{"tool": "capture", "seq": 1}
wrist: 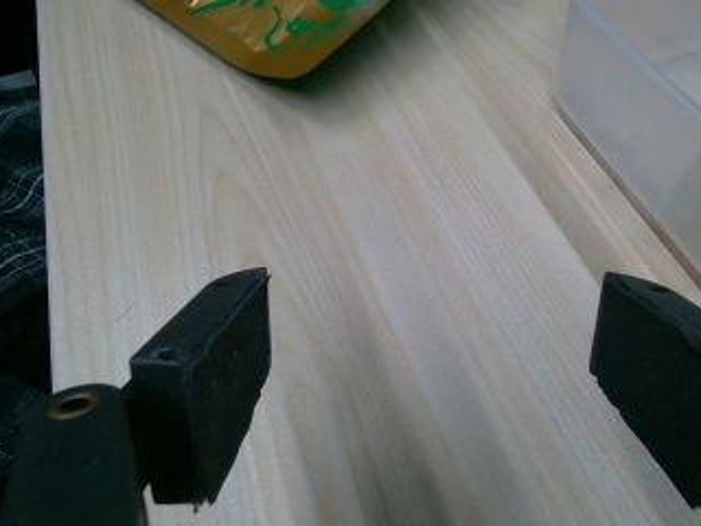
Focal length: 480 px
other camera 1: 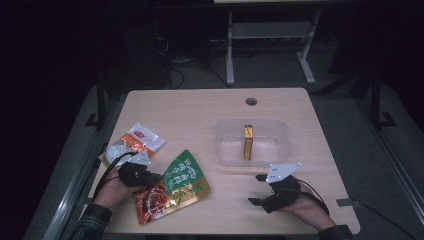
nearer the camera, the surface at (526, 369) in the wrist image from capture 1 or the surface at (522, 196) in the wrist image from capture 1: surface at (526, 369) in the wrist image from capture 1
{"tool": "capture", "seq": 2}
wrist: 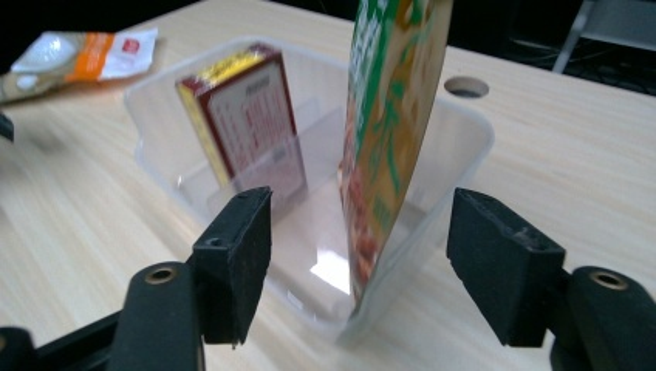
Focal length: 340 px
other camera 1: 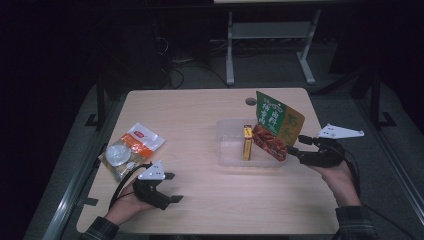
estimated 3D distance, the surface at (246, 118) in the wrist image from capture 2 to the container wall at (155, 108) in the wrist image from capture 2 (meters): 0.116
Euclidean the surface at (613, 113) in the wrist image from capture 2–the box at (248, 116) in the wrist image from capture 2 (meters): 0.360
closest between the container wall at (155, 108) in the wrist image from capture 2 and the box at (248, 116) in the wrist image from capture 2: box
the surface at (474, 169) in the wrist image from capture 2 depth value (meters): 0.174
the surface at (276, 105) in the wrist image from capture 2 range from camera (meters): 0.212
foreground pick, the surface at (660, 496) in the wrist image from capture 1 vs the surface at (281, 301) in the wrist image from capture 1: surface at (660, 496) in the wrist image from capture 1
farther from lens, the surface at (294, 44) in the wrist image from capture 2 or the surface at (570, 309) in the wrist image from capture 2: surface at (294, 44) in the wrist image from capture 2
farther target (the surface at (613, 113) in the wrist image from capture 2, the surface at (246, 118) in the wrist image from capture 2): surface at (613, 113) in the wrist image from capture 2
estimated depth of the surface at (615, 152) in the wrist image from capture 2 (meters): 0.297
